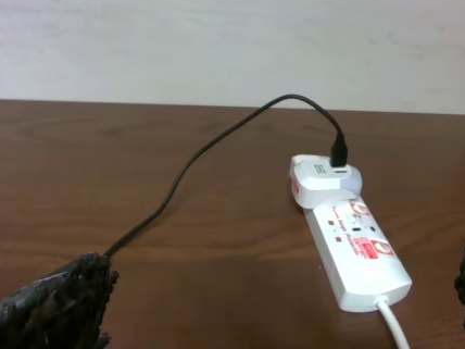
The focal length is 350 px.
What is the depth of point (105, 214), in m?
0.353
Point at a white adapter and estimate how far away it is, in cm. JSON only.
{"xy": [367, 274], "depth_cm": 28.7}
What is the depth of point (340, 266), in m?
0.292
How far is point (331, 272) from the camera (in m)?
0.300
